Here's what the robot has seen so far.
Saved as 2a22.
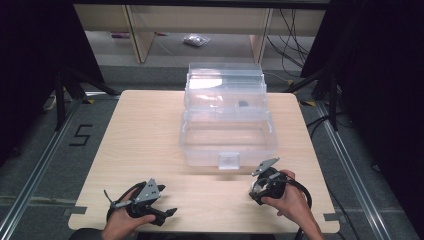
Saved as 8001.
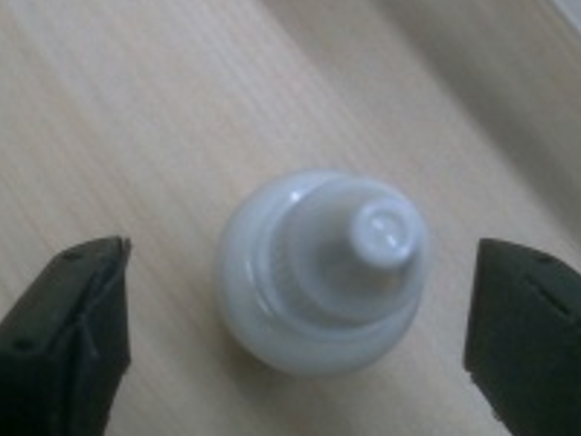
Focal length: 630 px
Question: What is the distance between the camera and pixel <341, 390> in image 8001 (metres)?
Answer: 0.138 m

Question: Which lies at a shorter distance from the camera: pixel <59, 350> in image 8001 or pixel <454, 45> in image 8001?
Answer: pixel <59, 350> in image 8001

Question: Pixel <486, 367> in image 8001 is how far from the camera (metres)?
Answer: 0.098 m

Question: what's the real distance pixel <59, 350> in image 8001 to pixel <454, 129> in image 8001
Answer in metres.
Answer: 0.112 m

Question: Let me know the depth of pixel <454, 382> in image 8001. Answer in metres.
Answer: 0.142 m

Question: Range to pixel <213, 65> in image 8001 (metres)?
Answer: 0.147 m

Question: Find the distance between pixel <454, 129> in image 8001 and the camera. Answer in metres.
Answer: 0.152 m

